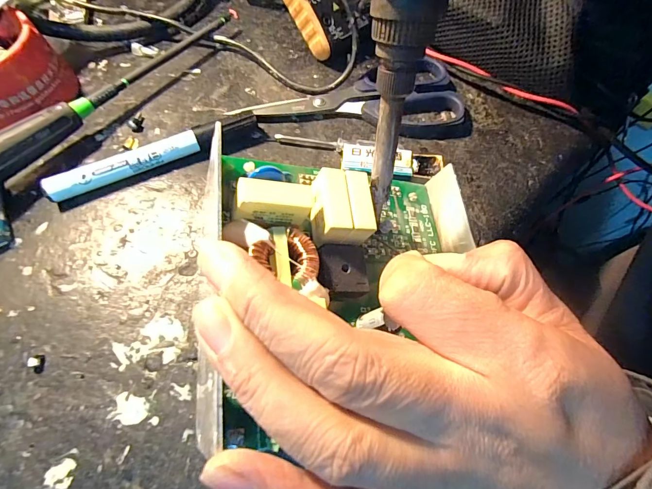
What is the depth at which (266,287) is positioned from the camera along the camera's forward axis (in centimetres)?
9.0

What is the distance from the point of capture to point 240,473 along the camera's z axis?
0.267 feet

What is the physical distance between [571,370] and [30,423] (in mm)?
228

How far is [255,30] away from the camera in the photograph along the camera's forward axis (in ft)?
1.058

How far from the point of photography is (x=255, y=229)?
0.400 ft

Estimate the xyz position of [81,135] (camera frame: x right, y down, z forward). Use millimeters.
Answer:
(-178, -79, 256)

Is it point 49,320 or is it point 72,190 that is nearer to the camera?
point 49,320

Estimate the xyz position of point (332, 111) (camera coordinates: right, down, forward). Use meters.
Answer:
(0.005, -0.103, 0.272)

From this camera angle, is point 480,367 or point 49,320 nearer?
point 480,367

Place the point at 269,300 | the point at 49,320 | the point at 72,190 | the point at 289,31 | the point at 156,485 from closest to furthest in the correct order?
the point at 269,300 < the point at 156,485 < the point at 49,320 < the point at 72,190 < the point at 289,31

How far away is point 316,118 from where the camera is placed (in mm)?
275

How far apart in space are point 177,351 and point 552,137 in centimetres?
30.7

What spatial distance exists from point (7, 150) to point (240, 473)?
0.242 m

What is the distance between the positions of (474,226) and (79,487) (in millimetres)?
258

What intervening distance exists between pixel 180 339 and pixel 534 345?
168 millimetres

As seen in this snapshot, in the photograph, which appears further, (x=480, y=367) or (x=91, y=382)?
(x=91, y=382)

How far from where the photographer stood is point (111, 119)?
266 mm

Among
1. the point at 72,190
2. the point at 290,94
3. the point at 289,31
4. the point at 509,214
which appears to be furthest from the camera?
the point at 289,31

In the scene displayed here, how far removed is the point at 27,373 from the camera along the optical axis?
18.0 cm

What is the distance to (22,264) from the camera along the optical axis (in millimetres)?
207

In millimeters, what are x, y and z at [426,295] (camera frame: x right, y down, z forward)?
(28, 14, 97)

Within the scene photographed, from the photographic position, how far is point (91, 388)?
0.179 meters

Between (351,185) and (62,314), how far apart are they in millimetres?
176
